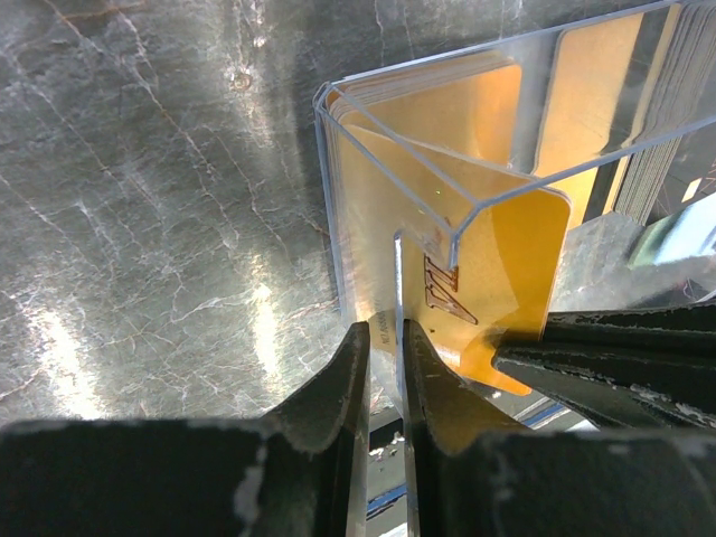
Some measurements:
camera range to pixel [58, 36]	92 mm
pixel [97, 411] to pixel [630, 294] straight line	302 mm
range to pixel [630, 294]	306 mm
viewer distance to pixel [215, 192]	126 mm
pixel [175, 478] depth value	32 mm
